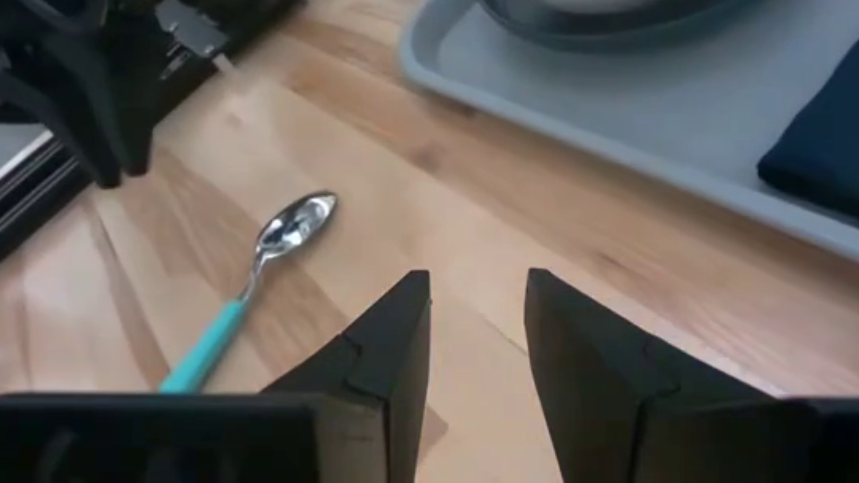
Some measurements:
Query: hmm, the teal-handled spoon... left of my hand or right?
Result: Left
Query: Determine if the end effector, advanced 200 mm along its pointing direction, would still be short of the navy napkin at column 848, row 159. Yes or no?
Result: No
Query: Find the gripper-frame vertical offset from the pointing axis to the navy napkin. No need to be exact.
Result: 3 mm up
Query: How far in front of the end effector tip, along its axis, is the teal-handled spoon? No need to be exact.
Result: 187 mm
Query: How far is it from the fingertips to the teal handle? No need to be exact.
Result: 219 mm
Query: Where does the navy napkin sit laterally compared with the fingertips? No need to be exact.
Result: 144 mm right
